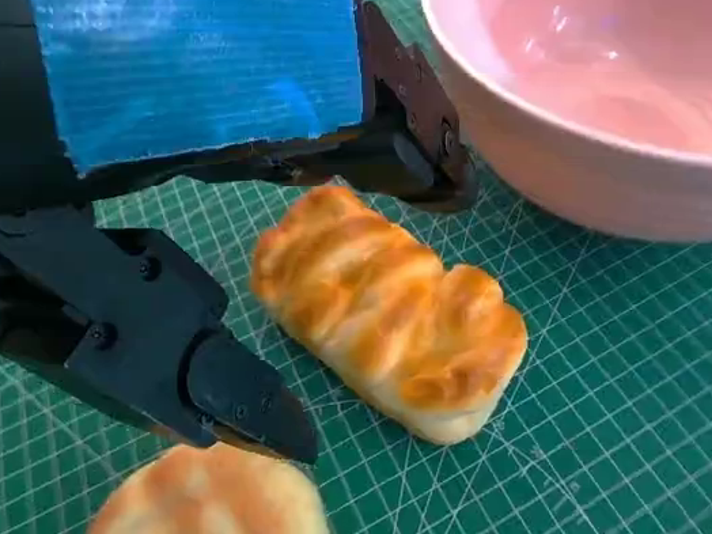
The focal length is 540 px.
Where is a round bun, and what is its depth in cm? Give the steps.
Location: (212, 497)
Opposite edges: (116, 488), (317, 488)
Span in pixels = 317 - 116 = 201 px
Physical span ≈ 6.0 cm
Depth = focal length · physical span / span in pixels = 540 · 6.0 / 201 = 16.1 cm
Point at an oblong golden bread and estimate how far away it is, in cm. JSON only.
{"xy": [389, 307], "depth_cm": 18.5}
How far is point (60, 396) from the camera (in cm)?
22.1
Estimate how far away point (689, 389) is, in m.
0.200
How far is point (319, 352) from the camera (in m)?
0.197
